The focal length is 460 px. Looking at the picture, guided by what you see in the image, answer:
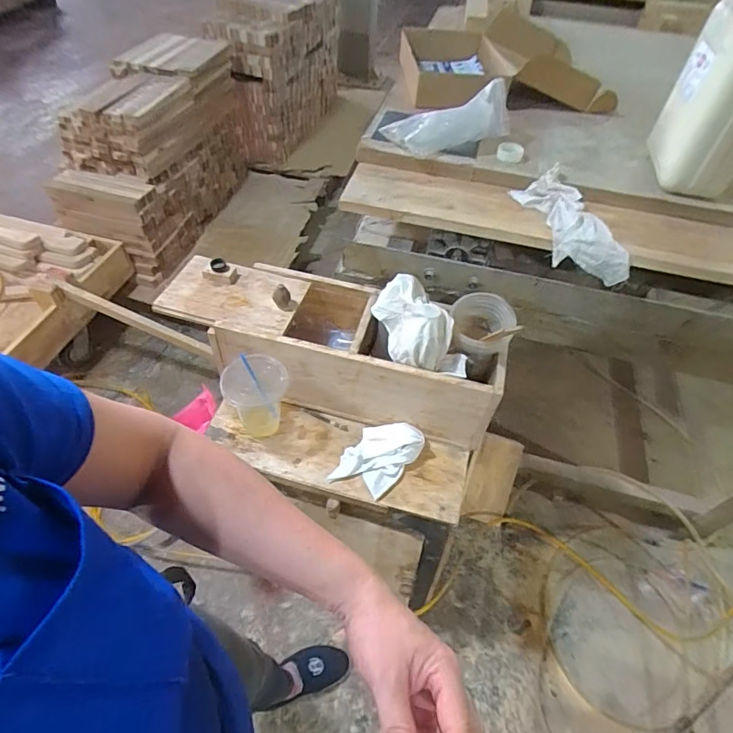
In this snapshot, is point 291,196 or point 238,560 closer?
point 238,560

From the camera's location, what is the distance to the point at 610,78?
1.25 m

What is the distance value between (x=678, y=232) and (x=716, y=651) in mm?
1036

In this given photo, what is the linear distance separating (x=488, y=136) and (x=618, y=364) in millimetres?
1248

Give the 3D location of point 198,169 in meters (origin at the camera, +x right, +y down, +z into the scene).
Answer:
(-0.611, -0.714, 1.673)

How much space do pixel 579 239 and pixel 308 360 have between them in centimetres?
49.8

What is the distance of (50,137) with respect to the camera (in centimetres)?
216.7

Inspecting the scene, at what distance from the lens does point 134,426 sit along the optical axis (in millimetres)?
345

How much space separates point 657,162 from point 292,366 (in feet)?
2.58

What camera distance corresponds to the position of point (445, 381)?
0.77 metres

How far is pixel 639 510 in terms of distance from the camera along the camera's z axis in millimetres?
1376

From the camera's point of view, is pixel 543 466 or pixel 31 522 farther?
pixel 543 466

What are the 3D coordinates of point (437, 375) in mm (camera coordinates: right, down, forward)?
(121, 14, 783)

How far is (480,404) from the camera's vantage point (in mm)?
784

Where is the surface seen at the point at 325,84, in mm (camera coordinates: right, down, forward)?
(-222, -1533, 2514)

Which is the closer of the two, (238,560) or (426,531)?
(238,560)

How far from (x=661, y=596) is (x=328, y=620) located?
2.950 feet

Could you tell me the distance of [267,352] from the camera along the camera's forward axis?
82.5 centimetres

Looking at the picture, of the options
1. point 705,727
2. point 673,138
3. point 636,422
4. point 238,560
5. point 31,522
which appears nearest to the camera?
point 31,522

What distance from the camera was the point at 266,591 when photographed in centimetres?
123.4

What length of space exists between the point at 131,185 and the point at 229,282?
93.0cm

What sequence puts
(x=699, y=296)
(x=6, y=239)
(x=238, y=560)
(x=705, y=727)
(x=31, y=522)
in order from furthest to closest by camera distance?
(x=6, y=239) → (x=705, y=727) → (x=699, y=296) → (x=238, y=560) → (x=31, y=522)

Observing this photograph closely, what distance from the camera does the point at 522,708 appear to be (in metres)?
1.09
